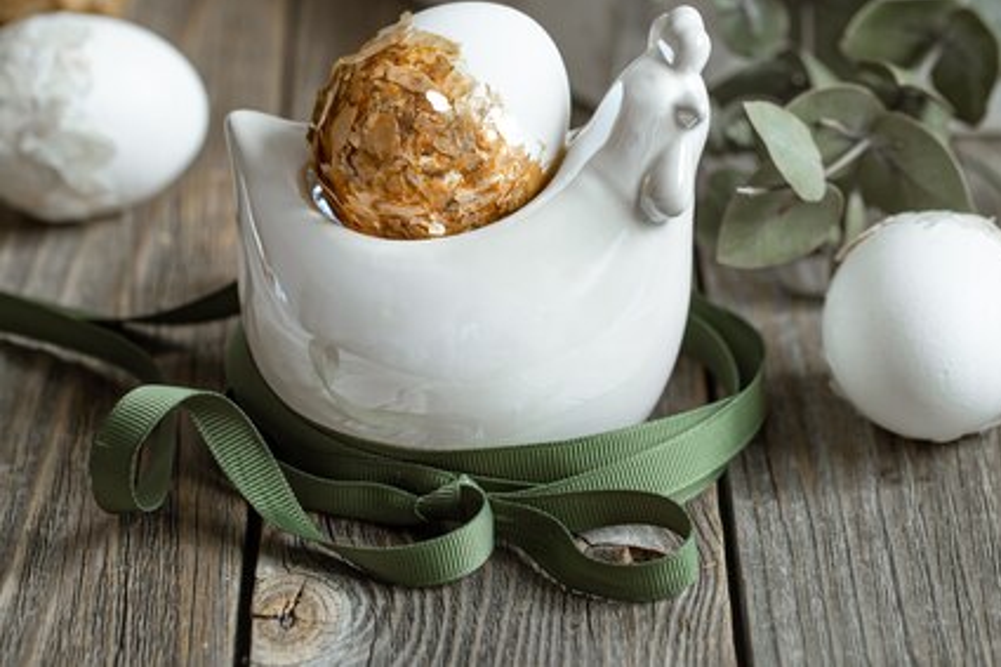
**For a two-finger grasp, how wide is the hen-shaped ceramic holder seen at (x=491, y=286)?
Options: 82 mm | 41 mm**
82 mm

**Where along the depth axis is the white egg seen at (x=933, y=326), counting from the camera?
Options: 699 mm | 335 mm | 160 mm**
699 mm

